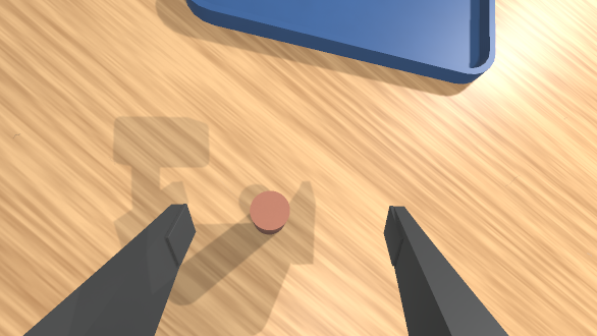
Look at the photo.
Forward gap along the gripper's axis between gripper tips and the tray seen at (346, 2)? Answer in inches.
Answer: 9.7
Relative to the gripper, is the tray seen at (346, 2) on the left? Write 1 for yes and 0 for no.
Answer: 0
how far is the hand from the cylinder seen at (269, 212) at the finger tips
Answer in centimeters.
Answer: 6.2
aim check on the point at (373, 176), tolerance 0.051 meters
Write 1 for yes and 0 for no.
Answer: 0
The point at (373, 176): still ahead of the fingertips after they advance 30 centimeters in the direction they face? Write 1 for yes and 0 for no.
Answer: 0
